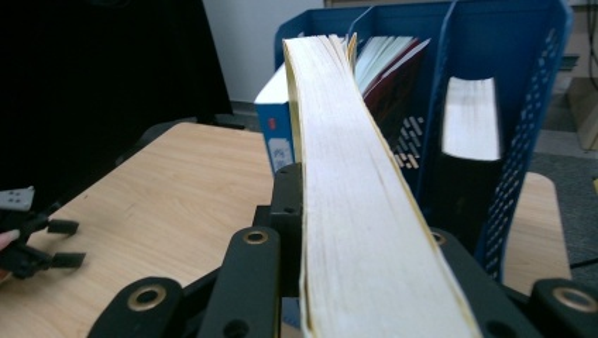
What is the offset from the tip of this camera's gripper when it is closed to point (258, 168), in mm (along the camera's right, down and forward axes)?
(-85, -11, 484)

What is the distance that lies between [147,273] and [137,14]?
1.51 metres

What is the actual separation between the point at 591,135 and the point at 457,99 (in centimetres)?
150.3

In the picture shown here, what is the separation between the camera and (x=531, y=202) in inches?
17.07

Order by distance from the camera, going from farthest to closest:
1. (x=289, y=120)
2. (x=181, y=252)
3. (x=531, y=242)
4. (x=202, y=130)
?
(x=202, y=130) > (x=181, y=252) > (x=531, y=242) > (x=289, y=120)

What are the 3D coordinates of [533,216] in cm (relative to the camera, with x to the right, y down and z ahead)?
(32.3, 6.4, 41.5)

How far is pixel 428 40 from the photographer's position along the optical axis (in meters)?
0.33

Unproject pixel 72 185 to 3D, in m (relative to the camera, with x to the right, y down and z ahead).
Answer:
(-1.139, 0.078, 1.536)

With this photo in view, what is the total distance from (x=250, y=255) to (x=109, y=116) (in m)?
1.80

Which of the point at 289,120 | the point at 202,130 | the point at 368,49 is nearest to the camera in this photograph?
the point at 289,120

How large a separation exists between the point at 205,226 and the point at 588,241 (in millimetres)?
1235

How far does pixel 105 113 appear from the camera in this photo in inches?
60.74

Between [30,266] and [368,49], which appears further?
[30,266]

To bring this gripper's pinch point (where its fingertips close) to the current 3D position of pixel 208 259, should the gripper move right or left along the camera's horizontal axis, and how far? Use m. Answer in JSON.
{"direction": "left", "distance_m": 0.139}

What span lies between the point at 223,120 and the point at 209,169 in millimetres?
1406

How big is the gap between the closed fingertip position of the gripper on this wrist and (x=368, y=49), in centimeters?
24.6

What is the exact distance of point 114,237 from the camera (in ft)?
1.67

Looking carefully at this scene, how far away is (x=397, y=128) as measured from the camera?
37.8 cm

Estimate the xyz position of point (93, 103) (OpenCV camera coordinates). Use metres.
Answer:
(-0.991, -0.323, 1.476)

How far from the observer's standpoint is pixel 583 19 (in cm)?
105.6

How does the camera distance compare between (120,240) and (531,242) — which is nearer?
(531,242)

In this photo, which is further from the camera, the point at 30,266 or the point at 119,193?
the point at 119,193

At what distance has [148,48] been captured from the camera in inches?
62.96

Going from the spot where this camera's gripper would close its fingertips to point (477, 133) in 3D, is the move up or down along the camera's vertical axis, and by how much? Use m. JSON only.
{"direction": "up", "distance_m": 0.036}

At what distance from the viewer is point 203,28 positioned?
1.54 m

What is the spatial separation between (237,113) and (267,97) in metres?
1.86

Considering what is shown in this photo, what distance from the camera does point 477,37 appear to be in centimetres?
31.1
